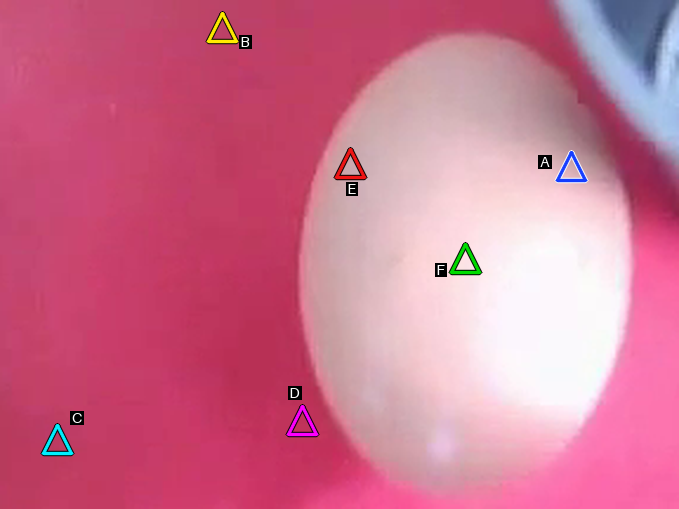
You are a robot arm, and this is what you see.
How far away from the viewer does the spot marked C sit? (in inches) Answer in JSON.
{"result_in": 7.1}
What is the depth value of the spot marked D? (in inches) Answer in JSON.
{"result_in": 6.7}
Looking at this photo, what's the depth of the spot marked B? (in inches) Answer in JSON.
{"result_in": 7.3}
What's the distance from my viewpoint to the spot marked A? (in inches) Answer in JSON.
{"result_in": 5.4}
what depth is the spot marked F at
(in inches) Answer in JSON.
{"result_in": 5.2}
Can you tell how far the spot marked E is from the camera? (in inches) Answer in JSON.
{"result_in": 5.6}
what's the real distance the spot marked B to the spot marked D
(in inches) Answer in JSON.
{"result_in": 2.5}
